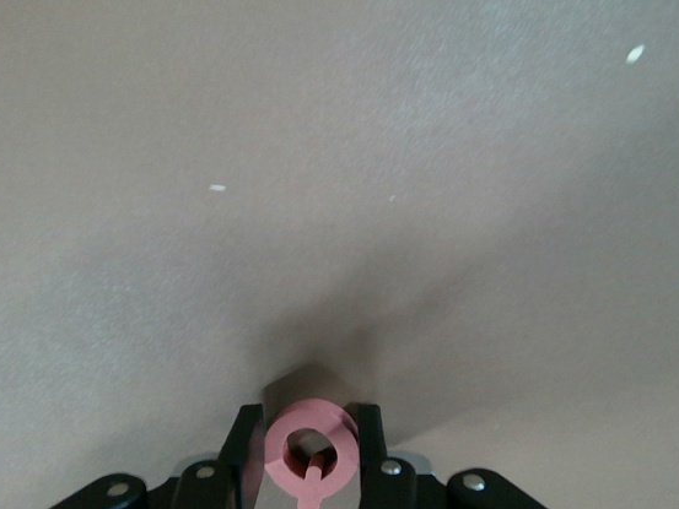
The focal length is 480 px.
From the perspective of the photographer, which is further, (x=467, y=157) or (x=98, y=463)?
(x=98, y=463)

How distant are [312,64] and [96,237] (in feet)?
0.30

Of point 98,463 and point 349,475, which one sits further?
point 98,463

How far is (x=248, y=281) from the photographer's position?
15.8cm

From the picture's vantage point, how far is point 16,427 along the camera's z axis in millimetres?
171

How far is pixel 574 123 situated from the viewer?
0.15m

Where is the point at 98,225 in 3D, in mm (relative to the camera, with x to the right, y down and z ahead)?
(-80, -10, 158)

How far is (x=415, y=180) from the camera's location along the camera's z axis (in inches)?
5.93

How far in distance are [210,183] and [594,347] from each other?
5.39 inches

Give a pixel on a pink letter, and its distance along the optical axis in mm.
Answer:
[310, 453], 163 mm

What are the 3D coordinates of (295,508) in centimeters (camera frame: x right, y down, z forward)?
(-1.6, 9.1, 16.9)

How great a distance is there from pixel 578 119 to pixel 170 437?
0.17m

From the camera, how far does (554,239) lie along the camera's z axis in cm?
15.1

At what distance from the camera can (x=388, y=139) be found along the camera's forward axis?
0.15m

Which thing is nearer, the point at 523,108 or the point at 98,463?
the point at 523,108

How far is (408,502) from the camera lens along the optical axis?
101 millimetres

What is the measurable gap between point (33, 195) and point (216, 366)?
0.08 meters

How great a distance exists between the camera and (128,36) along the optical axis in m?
0.15
